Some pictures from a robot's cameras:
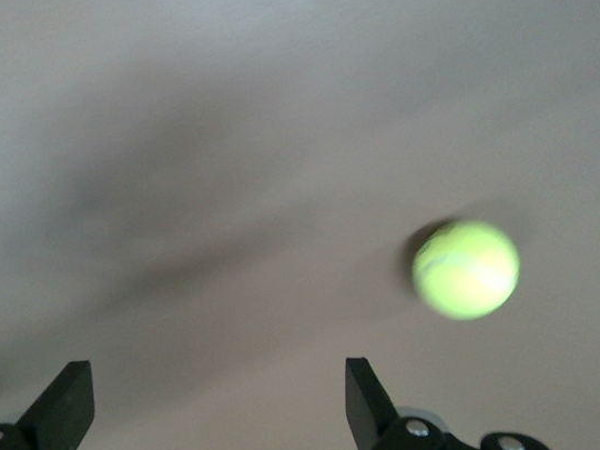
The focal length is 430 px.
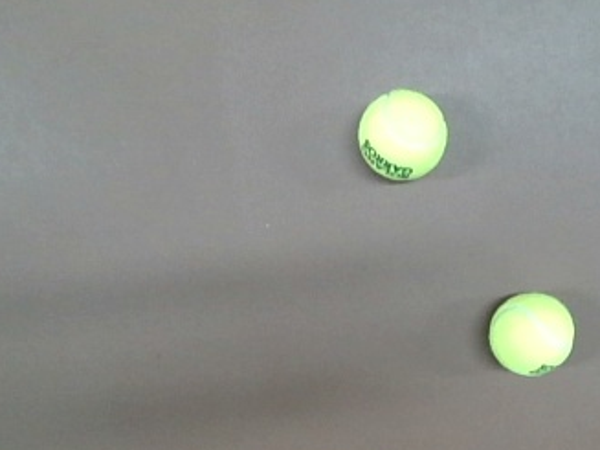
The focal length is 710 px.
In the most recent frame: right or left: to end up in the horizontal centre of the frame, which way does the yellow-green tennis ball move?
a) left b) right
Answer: a
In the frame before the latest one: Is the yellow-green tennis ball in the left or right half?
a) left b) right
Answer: b
